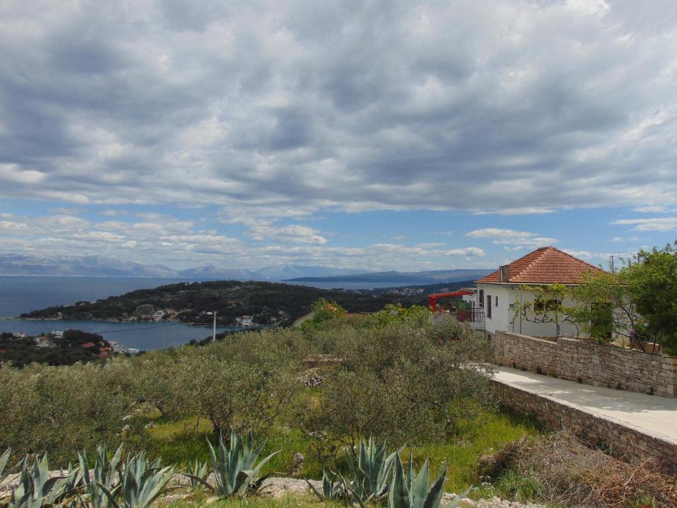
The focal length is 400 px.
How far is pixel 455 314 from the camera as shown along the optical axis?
28812mm

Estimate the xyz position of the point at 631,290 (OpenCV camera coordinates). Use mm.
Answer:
(9088, 1140, 12477)

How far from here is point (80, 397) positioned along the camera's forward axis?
1156 cm

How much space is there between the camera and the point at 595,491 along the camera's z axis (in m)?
6.70

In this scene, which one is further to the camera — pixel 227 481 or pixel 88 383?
pixel 88 383

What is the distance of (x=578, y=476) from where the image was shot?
7090 mm

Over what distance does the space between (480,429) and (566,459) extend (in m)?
4.69

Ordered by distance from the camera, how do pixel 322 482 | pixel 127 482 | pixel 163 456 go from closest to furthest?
pixel 127 482 < pixel 322 482 < pixel 163 456

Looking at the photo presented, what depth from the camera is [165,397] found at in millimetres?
14625

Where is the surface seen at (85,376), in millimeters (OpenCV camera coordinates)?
(-9509, 4611, 15102)

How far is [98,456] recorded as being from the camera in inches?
276

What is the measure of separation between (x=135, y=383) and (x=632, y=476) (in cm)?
1564

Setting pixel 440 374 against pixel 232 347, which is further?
pixel 232 347

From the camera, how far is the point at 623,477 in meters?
6.88

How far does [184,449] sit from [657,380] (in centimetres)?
1431

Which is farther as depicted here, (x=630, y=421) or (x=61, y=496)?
(x=630, y=421)

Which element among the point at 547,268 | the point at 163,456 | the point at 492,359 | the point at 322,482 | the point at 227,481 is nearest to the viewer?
the point at 227,481

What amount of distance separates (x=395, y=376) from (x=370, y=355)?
3.35 meters

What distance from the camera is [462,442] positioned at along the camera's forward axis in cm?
1116

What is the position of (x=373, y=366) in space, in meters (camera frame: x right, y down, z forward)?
(1.26, 4.08, 14.63)

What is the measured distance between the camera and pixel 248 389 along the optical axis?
1151 centimetres

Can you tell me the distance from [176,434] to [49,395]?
487 cm

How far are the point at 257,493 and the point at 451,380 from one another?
664 cm
